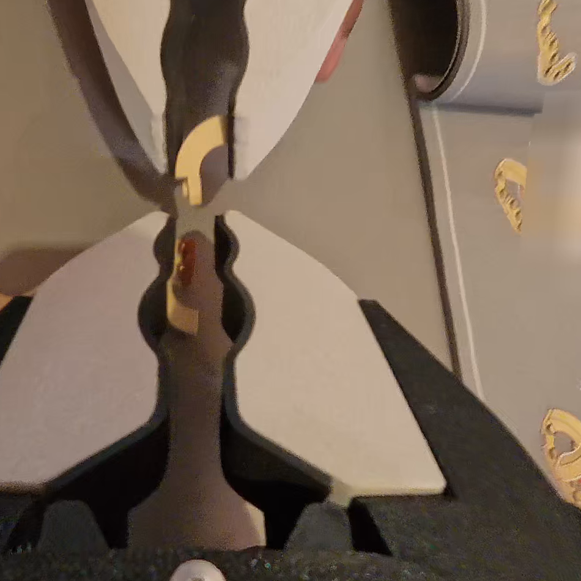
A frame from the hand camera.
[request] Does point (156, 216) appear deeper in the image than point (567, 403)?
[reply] No.
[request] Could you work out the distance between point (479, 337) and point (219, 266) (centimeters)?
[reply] 12.0 centimetres.
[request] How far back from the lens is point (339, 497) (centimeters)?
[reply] 6.8 centimetres.
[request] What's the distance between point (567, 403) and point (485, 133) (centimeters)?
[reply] 11.1 centimetres.
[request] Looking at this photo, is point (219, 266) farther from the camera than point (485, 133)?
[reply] No.
